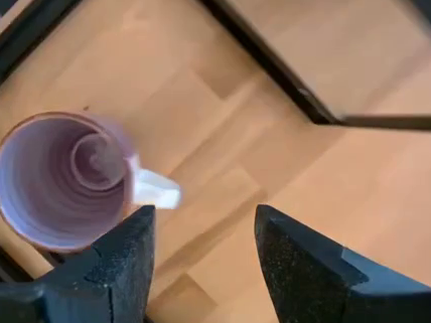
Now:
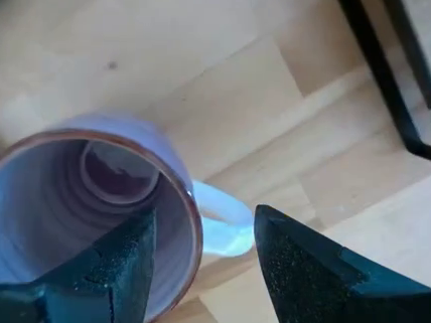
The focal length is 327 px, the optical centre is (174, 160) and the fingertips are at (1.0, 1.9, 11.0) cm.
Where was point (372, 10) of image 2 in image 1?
[250, 34]
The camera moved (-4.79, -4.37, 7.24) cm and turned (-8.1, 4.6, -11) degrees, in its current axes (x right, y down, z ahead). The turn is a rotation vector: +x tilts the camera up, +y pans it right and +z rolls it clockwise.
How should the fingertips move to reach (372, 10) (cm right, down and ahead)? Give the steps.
Match in image 1: (250, 34)
Lens distortion: small
Corrected for the turn = (250, 34) rotated by (8.1, -4.6, 11) degrees = (255, -4)
Shift in x = 255 − 372 = -117 px
Pixels from centre = 255 − 174 = 81 px
Depth = (focal length × move right − pixels from centre × move ahead) / shift = (327 × (-4.79) − 81 × 7.24) / (-117) = (-1566.33 − 586.44) / (-117) = -2152.77 / (-117) = 18.4 cm
Right of the camera ≈ 11.3 cm
Down from the camera ≈ -8.6 cm
Offset = (right, down, depth) − fingertips = (11.3, -8.6, 18.4) − (1.0, 1.9, 11.0) = (10.3, -10.5, 7.4) cm
If I closed now, would that point be between the fingertips? no
